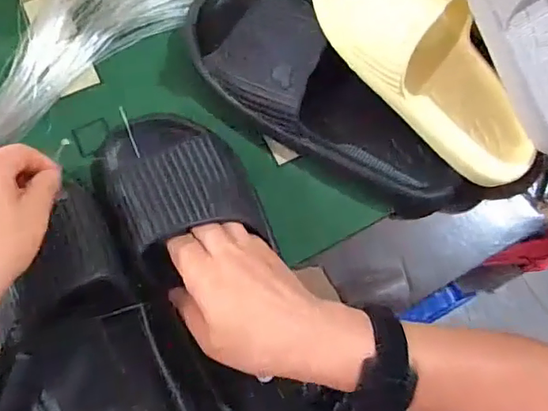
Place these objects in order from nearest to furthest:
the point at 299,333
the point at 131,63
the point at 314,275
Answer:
the point at 299,333 → the point at 314,275 → the point at 131,63

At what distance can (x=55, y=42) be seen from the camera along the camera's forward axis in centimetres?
48.2

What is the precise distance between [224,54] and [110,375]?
271 millimetres

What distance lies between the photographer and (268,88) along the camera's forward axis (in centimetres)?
44.8

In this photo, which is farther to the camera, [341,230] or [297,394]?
[341,230]

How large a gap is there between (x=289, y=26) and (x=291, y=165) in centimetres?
12.4

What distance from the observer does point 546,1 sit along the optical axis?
0.392 meters

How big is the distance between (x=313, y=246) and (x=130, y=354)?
0.172 m

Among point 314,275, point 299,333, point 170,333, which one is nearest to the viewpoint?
point 299,333

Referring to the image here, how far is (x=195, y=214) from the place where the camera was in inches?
17.11

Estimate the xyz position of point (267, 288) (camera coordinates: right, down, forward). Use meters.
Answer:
(-0.004, 0.053, 0.366)

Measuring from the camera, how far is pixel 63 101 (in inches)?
19.10

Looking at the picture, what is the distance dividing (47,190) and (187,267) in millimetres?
112

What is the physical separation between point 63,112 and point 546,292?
1022 millimetres

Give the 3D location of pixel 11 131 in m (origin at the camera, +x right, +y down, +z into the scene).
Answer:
(-0.230, -0.065, 0.459)

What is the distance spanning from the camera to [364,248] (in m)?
0.458

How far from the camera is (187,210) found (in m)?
0.434

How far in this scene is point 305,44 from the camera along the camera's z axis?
44.3cm

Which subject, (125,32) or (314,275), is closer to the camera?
(314,275)

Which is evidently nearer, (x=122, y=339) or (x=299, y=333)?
(x=299, y=333)

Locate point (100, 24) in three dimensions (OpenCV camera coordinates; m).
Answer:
(-0.169, -0.177, 0.497)

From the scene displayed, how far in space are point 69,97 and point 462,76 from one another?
354mm

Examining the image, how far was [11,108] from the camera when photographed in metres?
0.462
